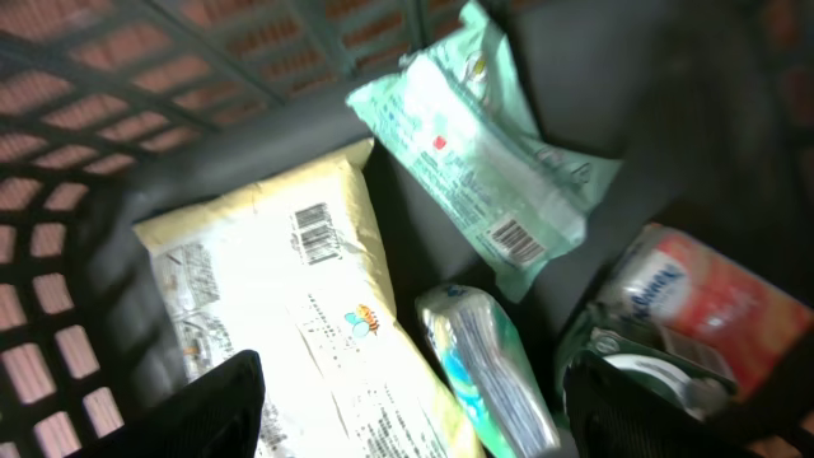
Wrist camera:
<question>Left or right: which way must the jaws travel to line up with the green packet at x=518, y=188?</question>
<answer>right</answer>
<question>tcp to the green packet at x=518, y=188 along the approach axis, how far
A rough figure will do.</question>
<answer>0.10 m</answer>
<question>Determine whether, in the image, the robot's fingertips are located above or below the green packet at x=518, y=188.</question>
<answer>below</answer>
